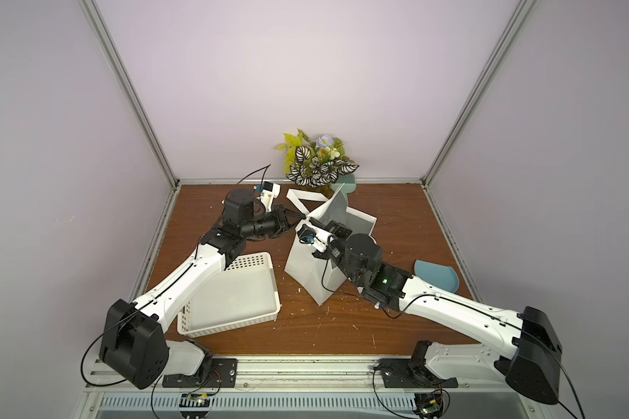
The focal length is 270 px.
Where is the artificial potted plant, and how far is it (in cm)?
(318, 163), 94.7 cm
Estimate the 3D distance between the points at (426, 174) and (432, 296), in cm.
88.9
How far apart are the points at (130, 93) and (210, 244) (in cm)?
68.4
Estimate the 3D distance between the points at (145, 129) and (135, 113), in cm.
7.0
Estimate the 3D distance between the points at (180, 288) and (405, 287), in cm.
42.7
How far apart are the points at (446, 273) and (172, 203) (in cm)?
113.8
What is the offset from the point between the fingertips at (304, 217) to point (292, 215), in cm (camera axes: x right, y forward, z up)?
-3.4, -1.4, 0.7
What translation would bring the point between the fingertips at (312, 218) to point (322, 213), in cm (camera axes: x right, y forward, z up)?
3.3, 5.2, 1.2
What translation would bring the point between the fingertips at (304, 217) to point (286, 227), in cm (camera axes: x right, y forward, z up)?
-5.0, -5.5, -2.3
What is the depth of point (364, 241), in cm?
53.8
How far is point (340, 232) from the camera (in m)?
0.634
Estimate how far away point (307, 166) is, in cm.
94.2
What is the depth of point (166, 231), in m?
1.094
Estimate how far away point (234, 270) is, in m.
0.939
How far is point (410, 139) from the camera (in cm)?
108.6
